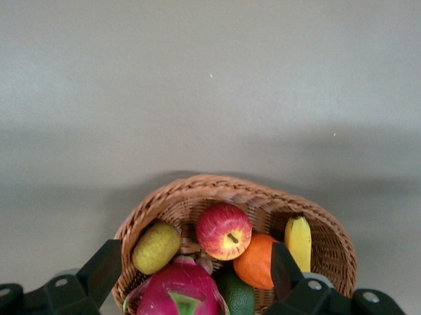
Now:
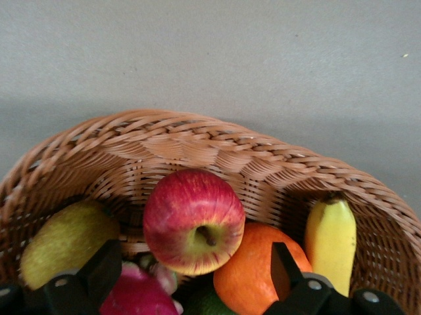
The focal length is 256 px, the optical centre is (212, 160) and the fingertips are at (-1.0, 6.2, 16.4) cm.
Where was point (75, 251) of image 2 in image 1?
[166, 248]
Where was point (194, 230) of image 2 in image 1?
[227, 235]
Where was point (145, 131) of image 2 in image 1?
[203, 185]
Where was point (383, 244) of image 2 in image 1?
[328, 242]
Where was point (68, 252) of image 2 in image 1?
[162, 249]
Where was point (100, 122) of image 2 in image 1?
[182, 183]
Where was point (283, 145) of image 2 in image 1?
[270, 190]
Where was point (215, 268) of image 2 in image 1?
[237, 256]
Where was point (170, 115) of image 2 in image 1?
[215, 178]
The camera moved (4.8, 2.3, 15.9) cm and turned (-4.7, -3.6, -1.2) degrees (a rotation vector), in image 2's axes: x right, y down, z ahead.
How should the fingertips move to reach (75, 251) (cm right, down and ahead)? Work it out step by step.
Same point in image 1: (166, 248)
Lens distortion: small
With the camera's turn undone = (166, 248) rotated by (4.7, 3.6, 1.2) degrees = (182, 224)
Shift in x = 182 - 75 = 107 px
Pixels from centre = 182 - 212 = -30 px
Depth = (focal length * move right - pixels from centre * move ahead) / shift = (256 * 4.8 - (-30) * 15.9) / 107 = (1228.8 - (-477)) / 107 = 1705.8 / 107 = 15.9 cm
Right of the camera = (x - centre x) * depth / focal length = (75 - 212) * 15.9 / 256 = -8.5 cm
Down from the camera = (y - centre y) * depth / focal length = (251 - 160) * 15.9 / 256 = 5.7 cm
From the fingertips = (right, down, depth) - fingertips = (-8.5, 5.7, 15.9) - (-1.0, 6.2, 16.4) = (-7.5, -0.5, -0.5) cm
Between the fingers? no
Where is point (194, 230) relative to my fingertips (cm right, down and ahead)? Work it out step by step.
Same point in image 1: (227, 235)
Lens distortion: small
With the camera's turn undone = (227, 235) rotated by (4.7, 3.6, 1.2) degrees = (241, 213)
Shift in x = 241 - 194 = 47 px
Pixels from centre = 241 - 212 = 29 px
Depth = (focal length * move right - pixels from centre * move ahead) / shift = (256 * 4.8 - 29 * 15.9) / 47 = (1228.8 - 461.1) / 47 = 767.7 / 47 = 16.3 cm
Right of the camera = (x - centre x) * depth / focal length = (194 - 212) * 16.3 / 256 = -1.1 cm
Down from the camera = (y - centre y) * depth / focal length = (230 - 160) * 16.3 / 256 = 4.5 cm
From the fingertips = (right, down, depth) - fingertips = (-1.1, 4.5, 16.3) - (-1.0, 6.2, 16.4) = (-0.1, -1.7, -0.1) cm
Between the fingers? maybe
